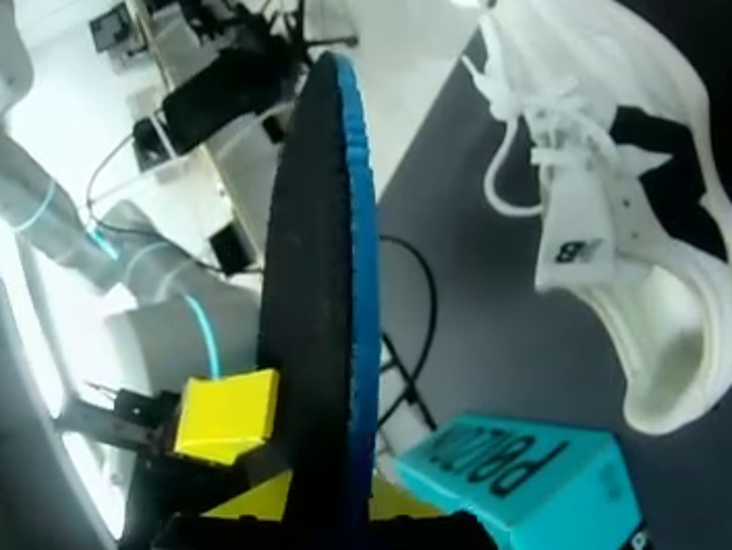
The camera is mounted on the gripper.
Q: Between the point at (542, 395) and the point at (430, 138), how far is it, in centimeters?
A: From the point at (430, 138) to the point at (542, 395) it is 33.4 cm.
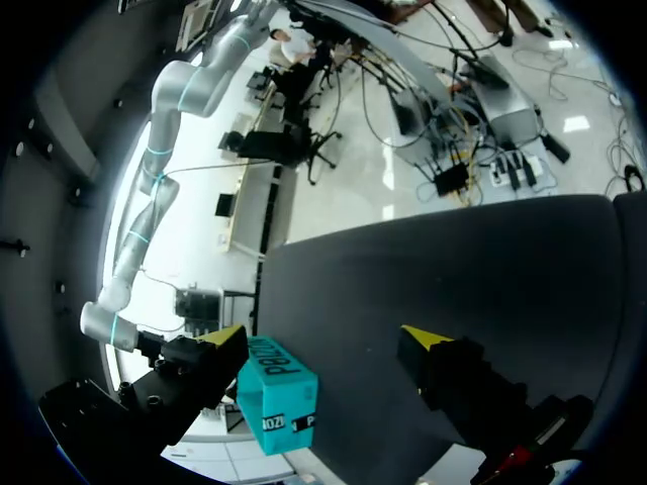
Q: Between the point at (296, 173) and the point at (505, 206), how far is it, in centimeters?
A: From the point at (505, 206) to the point at (296, 173) it is 295.0 cm.
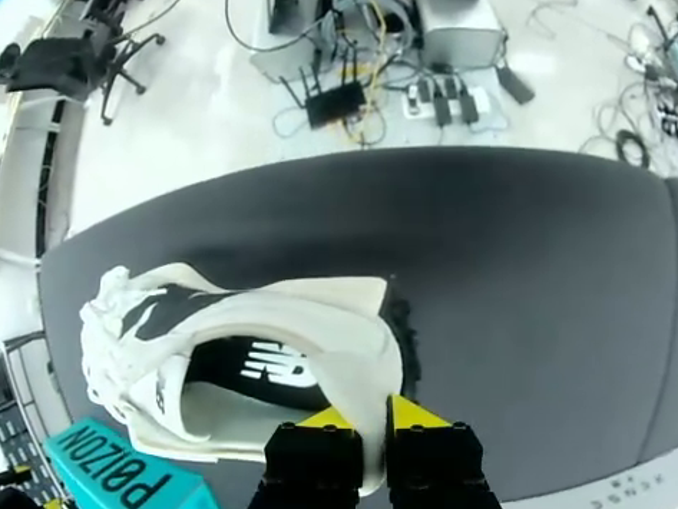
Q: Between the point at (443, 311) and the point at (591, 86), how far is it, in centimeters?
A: From the point at (591, 86) to the point at (443, 311) it is 128.0 cm.
